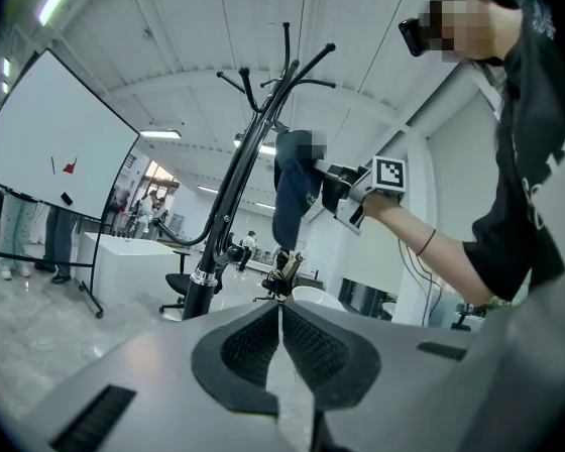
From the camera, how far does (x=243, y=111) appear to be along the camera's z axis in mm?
1980

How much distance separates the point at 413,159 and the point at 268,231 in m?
3.61

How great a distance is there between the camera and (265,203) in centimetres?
430.6

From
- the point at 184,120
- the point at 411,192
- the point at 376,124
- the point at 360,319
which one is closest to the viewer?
the point at 360,319

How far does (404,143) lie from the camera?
1452mm

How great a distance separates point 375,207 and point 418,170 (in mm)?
1555

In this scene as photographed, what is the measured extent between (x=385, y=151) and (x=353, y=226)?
2287mm

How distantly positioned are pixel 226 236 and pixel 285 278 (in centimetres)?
271.7

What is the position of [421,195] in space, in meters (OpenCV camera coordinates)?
(1.273, -0.278, 1.099)

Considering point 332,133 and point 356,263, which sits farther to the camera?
point 356,263

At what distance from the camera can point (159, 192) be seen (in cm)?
407.4

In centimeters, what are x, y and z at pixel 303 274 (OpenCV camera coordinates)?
(43.3, 102.6, 308.7)

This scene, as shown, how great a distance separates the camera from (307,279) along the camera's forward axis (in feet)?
9.21

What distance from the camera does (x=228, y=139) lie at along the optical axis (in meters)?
2.77

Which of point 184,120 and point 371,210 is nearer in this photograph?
point 371,210

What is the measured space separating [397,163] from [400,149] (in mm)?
2009

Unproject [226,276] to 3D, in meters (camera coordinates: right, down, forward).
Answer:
(-1.493, 1.369, 3.825)

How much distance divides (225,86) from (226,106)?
384mm

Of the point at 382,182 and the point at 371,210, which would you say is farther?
the point at 371,210

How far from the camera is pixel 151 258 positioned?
5.133 feet

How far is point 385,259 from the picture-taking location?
1691mm

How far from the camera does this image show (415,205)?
1162mm

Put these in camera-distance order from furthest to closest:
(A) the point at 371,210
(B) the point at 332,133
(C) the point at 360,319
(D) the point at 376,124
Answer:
(B) the point at 332,133 → (D) the point at 376,124 → (A) the point at 371,210 → (C) the point at 360,319
